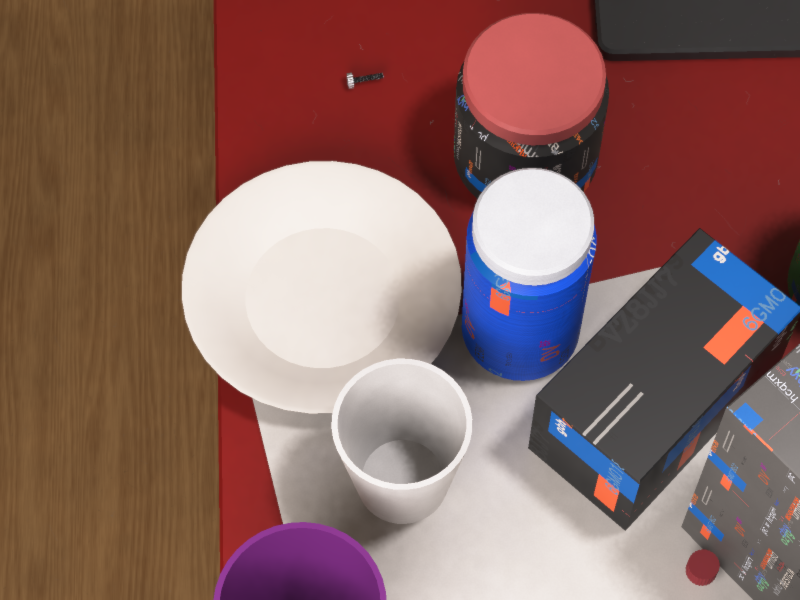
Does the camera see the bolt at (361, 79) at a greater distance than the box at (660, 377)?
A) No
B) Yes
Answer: B
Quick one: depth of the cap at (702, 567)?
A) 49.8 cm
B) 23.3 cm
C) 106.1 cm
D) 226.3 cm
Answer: C
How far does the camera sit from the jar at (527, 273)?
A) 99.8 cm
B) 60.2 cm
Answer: A
